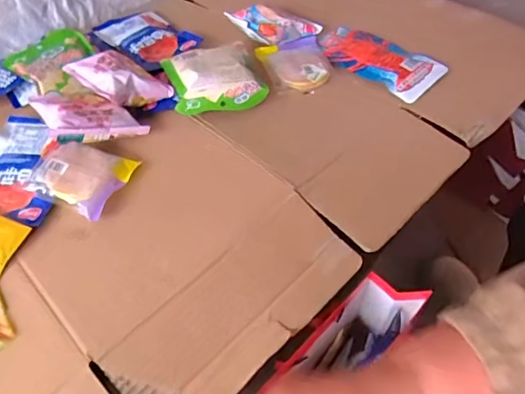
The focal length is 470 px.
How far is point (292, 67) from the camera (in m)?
0.711
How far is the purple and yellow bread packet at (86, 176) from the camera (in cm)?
57.6
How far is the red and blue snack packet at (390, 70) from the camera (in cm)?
72.1
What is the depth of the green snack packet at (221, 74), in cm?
67.7
